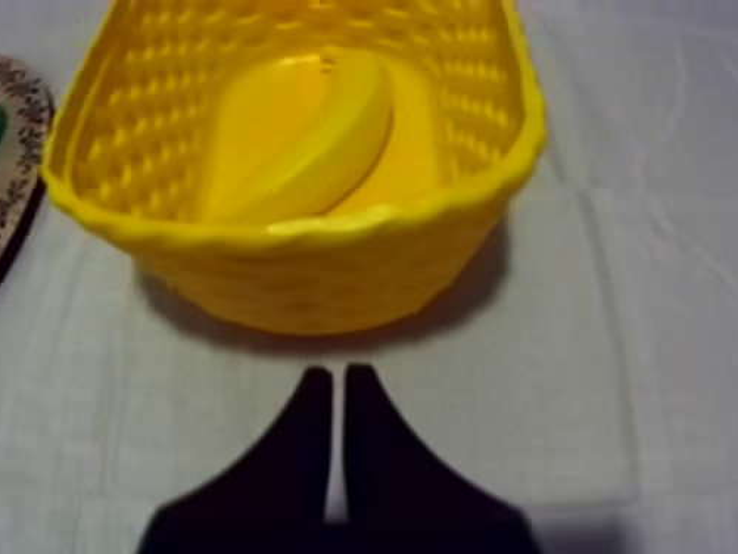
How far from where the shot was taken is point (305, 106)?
1.074 ft

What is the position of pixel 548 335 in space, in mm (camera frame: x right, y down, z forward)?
(84, 27, 258)

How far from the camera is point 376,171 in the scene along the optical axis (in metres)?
0.301

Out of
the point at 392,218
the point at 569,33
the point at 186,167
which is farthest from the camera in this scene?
the point at 569,33

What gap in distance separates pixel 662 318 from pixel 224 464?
21.9cm

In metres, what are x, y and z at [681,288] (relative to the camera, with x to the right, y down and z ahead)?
(0.164, 0.006, 0.268)

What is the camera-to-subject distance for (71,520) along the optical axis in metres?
0.216

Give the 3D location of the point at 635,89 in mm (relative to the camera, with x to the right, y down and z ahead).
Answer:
(178, -125, 339)

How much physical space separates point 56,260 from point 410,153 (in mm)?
205

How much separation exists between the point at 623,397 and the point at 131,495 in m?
0.226

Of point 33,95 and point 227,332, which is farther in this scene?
point 33,95

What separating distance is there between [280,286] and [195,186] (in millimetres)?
127

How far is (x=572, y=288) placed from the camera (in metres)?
0.270

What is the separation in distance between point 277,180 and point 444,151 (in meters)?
0.089

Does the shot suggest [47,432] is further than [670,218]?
No

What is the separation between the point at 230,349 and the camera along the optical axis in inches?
10.13

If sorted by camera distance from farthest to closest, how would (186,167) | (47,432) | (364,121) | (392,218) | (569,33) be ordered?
(569,33)
(364,121)
(186,167)
(47,432)
(392,218)

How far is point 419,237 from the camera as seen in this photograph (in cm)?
17.4

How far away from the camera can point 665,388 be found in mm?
243

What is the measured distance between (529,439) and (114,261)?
224 mm

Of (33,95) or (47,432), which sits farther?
(33,95)

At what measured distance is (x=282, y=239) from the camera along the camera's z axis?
162 mm

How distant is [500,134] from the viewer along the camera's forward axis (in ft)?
0.754
